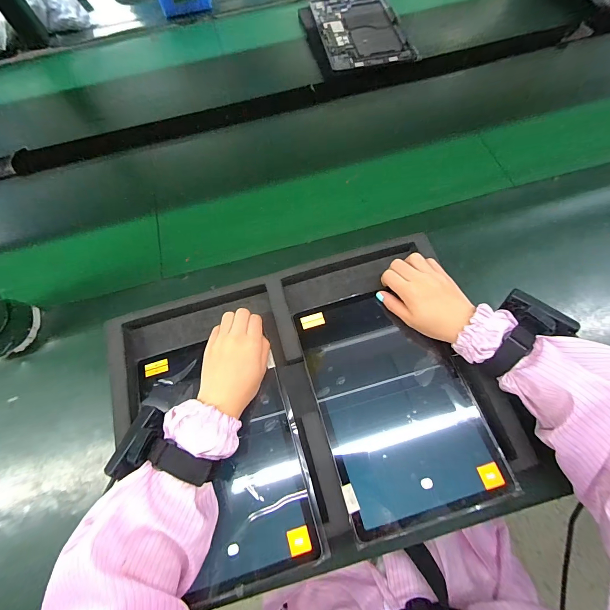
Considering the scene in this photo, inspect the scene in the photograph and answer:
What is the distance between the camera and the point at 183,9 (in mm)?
703

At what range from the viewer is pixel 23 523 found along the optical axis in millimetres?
357

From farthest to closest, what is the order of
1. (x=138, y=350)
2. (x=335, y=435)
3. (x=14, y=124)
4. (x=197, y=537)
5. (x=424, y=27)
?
1. (x=424, y=27)
2. (x=14, y=124)
3. (x=138, y=350)
4. (x=335, y=435)
5. (x=197, y=537)

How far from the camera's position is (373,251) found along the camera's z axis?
1.420ft

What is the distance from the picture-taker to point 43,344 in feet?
1.443

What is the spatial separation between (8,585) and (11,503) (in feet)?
0.265

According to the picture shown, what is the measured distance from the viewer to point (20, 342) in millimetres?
411

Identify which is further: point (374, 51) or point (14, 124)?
point (14, 124)

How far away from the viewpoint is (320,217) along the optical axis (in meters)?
0.511

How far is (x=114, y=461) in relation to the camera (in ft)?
0.998

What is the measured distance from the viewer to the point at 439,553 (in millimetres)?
391

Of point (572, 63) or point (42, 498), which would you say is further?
point (572, 63)

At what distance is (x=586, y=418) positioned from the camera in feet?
0.890

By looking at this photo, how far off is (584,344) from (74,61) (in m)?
1.126

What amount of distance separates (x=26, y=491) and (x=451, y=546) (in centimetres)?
51.8

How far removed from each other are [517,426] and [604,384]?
10.0cm

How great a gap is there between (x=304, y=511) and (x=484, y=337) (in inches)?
10.00

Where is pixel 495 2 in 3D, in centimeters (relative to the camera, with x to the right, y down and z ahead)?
(51.4, -81.8, 84.9)

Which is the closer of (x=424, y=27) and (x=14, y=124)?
(x=14, y=124)

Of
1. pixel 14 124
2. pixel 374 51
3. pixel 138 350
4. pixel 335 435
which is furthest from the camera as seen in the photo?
pixel 14 124

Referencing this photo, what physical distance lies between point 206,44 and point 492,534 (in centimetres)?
112.7

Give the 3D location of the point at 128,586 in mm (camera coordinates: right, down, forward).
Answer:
(-134, 213, 238)

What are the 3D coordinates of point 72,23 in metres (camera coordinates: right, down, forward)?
(-0.526, -0.638, 0.710)
